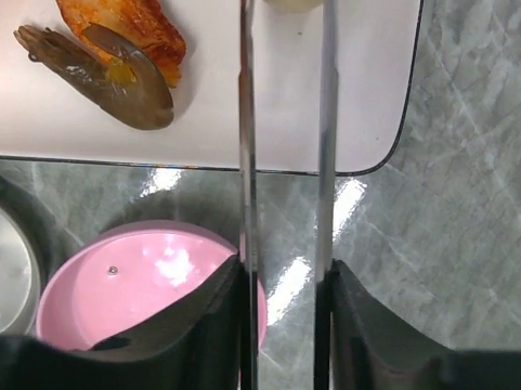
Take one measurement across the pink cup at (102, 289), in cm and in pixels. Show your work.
Real span: about 9.1 cm
Endpoints: (36, 329), (204, 229)
Apparent span = sqrt((204 - 36)^2 + (329 - 229)^2) = 196 px
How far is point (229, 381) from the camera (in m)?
0.110
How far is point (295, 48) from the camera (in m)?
0.202
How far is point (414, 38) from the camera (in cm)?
18.7
